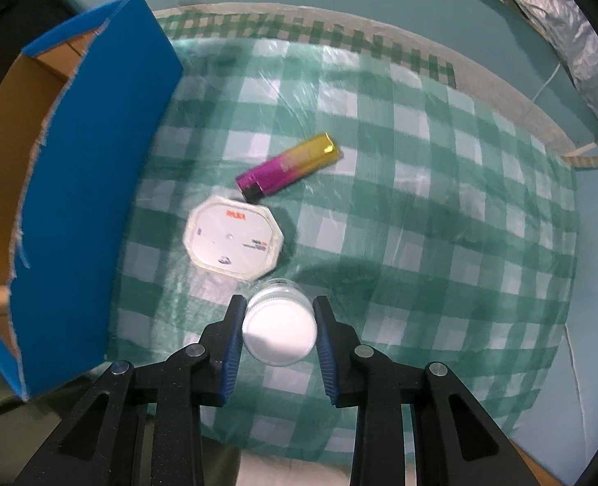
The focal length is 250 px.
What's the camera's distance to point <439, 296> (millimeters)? roughly 183 millimeters
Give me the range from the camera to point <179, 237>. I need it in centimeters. roughly 18.1 centimeters
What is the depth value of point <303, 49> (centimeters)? roughly 19.1 centimeters
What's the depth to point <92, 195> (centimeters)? roughly 12.7 centimeters
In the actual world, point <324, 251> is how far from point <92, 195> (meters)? roughly 0.172 meters
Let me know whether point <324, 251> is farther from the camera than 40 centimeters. no
